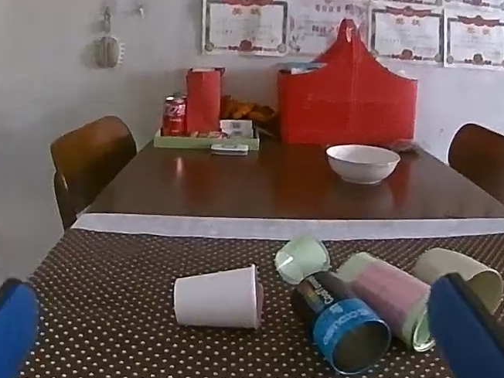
1. How wide does the hand have to open to take the white cup at [217, 297]? Use a full sentence.
The true width of the white cup at [217, 297] is 6.2 cm.
